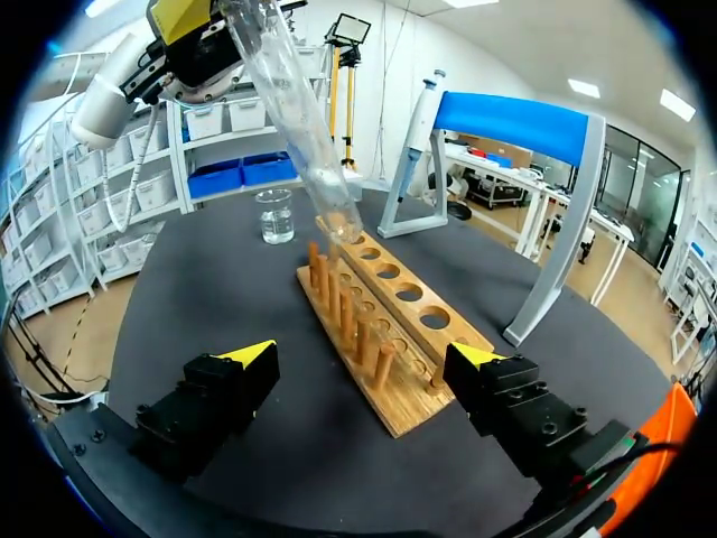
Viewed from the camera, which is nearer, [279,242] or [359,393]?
[359,393]

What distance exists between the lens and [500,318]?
0.260 metres

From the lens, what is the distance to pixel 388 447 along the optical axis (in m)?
0.143

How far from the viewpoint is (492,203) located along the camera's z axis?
2888mm

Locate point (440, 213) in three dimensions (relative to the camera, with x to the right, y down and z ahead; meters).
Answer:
(0.164, -0.101, 0.475)

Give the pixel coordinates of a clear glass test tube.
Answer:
(294,108)

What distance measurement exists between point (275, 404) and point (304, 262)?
0.222 meters

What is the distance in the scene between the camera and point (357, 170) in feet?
8.231

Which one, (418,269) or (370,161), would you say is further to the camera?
(370,161)

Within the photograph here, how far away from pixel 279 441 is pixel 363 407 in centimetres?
7.8

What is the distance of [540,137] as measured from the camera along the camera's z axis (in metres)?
0.180

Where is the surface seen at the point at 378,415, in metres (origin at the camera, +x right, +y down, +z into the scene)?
(0.013, 0.129, 0.168)

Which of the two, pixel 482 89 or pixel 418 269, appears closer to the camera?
pixel 418 269

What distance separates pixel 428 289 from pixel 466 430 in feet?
0.431

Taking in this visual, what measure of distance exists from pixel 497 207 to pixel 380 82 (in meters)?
2.354

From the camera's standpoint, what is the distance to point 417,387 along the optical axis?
0.585 ft

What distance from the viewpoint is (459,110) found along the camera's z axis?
268 millimetres

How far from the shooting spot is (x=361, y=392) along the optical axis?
18.7 centimetres

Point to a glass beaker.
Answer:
(275,216)
